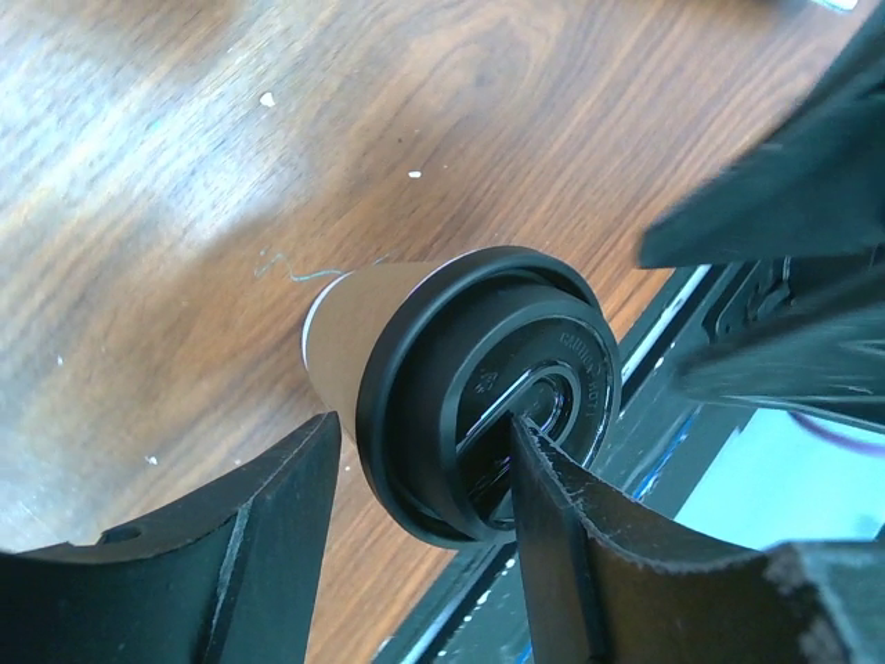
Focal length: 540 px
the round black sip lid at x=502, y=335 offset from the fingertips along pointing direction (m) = 0.007
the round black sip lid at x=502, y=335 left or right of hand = right
